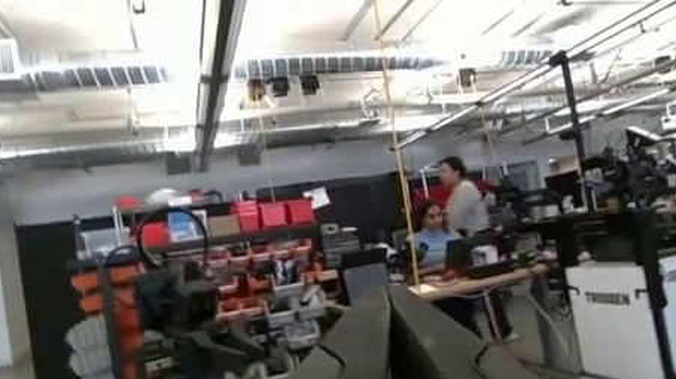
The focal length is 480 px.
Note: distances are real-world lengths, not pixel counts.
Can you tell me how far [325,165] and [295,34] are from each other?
1430 mm

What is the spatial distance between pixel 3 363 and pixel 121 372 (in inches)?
113.23

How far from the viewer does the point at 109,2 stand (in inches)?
129.55

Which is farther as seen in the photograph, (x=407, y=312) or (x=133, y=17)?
(x=133, y=17)

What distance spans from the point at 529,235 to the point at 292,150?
2837 millimetres

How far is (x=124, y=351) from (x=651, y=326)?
2.655m

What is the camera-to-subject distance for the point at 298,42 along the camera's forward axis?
428.2 centimetres

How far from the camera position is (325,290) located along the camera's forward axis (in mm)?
2562

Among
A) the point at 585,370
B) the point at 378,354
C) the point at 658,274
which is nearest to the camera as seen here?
the point at 378,354

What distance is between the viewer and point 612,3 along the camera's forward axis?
4556 mm

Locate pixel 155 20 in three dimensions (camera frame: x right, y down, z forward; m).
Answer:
(-1.312, -1.215, 3.525)

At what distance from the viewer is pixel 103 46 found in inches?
146.51

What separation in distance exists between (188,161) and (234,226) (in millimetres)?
2948

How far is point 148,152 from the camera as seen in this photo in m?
4.998

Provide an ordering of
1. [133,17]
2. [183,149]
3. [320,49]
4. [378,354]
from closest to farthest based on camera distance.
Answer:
[378,354] → [133,17] → [320,49] → [183,149]

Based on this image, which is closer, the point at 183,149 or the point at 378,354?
the point at 378,354

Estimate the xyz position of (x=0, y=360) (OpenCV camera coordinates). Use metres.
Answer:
(-3.254, 1.648, 4.480)

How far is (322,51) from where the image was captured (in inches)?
170.54

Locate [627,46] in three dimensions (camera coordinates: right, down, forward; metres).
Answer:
(2.935, -1.445, 4.953)

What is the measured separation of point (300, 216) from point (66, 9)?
2286 millimetres

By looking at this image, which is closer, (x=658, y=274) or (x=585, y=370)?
(x=658, y=274)

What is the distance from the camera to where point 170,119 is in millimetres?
4746

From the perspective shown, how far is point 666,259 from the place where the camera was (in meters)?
2.172
